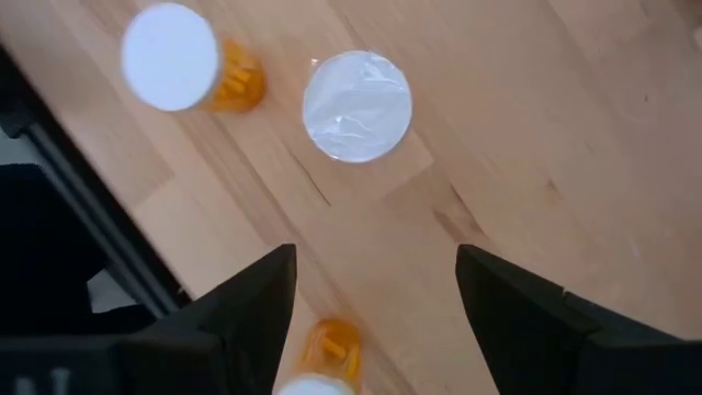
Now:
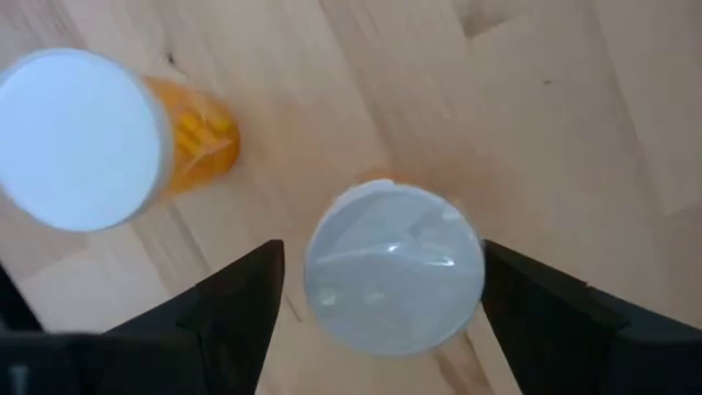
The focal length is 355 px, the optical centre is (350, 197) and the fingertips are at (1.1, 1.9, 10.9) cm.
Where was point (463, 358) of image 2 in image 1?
[458, 214]
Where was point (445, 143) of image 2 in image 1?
[410, 41]
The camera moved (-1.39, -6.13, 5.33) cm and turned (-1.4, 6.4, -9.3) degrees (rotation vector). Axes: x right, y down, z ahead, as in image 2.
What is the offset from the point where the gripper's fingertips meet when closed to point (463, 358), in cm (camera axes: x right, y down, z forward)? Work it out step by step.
Same point in image 1: (458, 214)
Lens distortion: small
Corrected for the turn = (458, 214) rotated by (1.4, -6.4, 9.3) degrees = (413, 219)
Shift in y = 219 − 358 = -139 px
Pixels from centre = 219 − 197 = 22 px
Depth = (focal length × move down − pixels from centre × move ahead) / shift = (355 × (-6.13) − 22 × 5.33) / (-139) = (-2176.15 − 117.26) / (-139) = -2293.41 / (-139) = 16.5 cm
Right of the camera = (x − centre x) × depth / focal length = (463 − 350) × 16.5 / 355 = 5.3 cm
Down from the camera = (y − centre y) × depth / focal length = (358 − 197) × 16.5 / 355 = 7.5 cm
From the fingertips = (right, down, depth) − fingertips = (5.3, 7.5, 16.5) − (1.1, 1.9, 10.9) = (4.2, 5.6, 5.6) cm
Between the fingers? no
